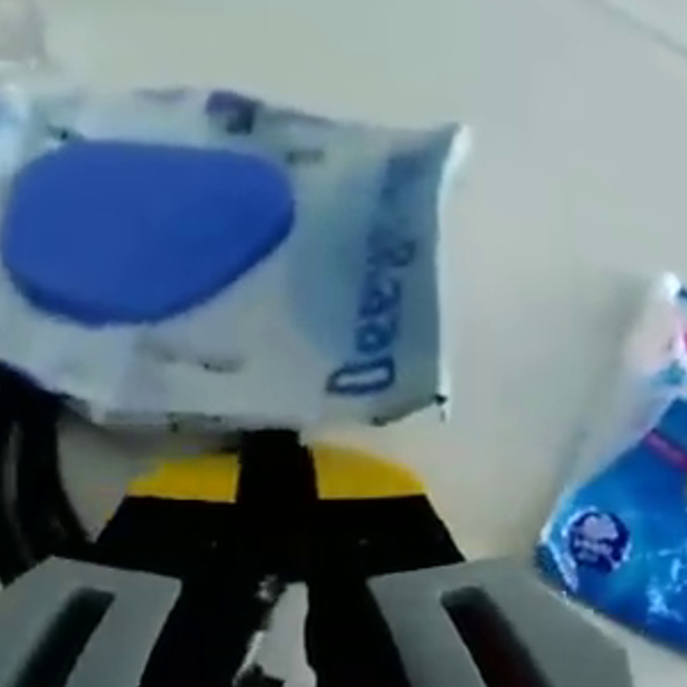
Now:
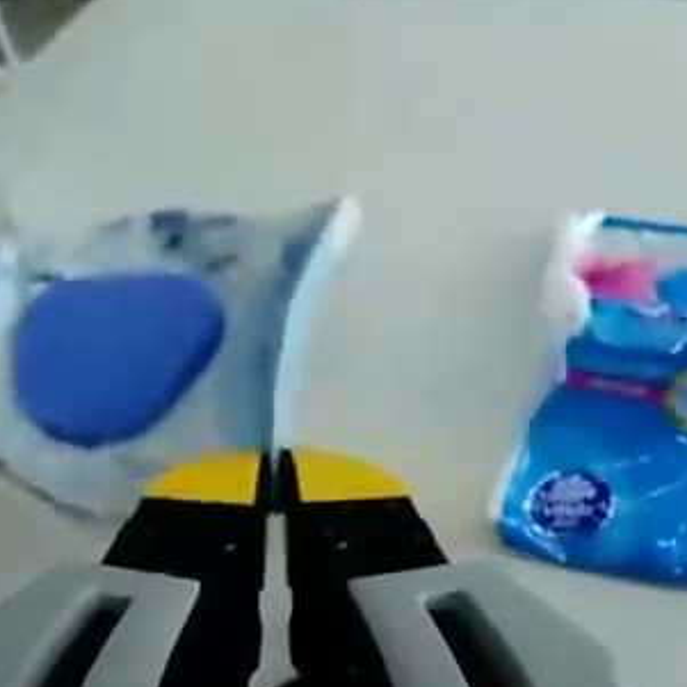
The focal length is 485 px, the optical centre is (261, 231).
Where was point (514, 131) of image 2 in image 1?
[621, 168]
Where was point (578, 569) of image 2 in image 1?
[581, 600]
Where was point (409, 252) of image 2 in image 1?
[510, 245]
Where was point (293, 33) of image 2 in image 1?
out of view
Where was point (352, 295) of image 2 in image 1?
[446, 268]
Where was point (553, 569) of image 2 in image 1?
[561, 592]
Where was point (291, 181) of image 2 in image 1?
[397, 120]
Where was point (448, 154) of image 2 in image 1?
[560, 161]
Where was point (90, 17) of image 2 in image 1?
out of view
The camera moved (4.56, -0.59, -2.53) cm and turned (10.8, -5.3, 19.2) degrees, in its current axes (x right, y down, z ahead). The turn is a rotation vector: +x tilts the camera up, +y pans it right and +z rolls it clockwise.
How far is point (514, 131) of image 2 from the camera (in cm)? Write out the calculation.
In image 1: (621, 168)
Lens distortion: too large to triangulate
Estimated depth ~ 17.3 cm
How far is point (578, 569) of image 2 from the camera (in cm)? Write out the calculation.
In image 1: (581, 600)
Lens distortion: too large to triangulate
Estimated depth ~ 8.0 cm
